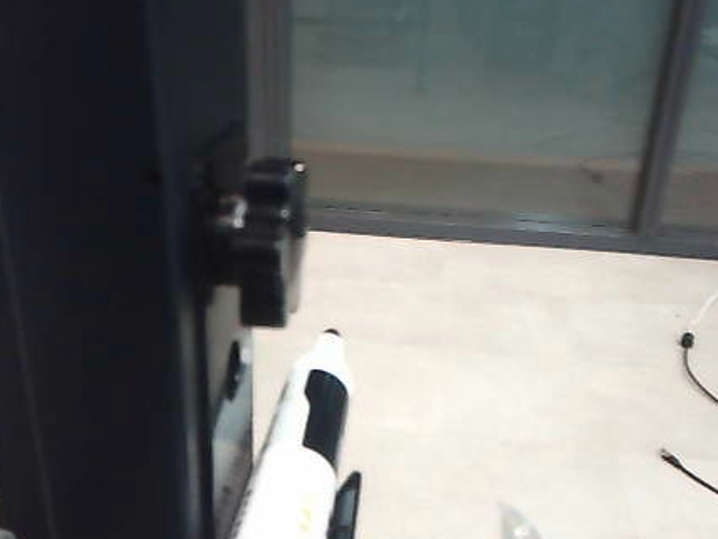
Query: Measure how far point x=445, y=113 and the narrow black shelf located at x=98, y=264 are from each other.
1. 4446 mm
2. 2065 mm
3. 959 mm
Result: 2
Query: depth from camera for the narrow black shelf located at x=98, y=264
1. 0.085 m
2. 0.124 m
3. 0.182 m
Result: 1
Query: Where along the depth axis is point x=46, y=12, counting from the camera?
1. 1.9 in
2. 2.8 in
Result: 2
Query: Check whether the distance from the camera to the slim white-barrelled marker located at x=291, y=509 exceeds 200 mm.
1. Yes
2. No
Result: 2
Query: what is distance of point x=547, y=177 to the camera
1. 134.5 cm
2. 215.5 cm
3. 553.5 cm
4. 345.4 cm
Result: 2
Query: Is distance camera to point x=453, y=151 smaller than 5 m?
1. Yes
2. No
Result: 1
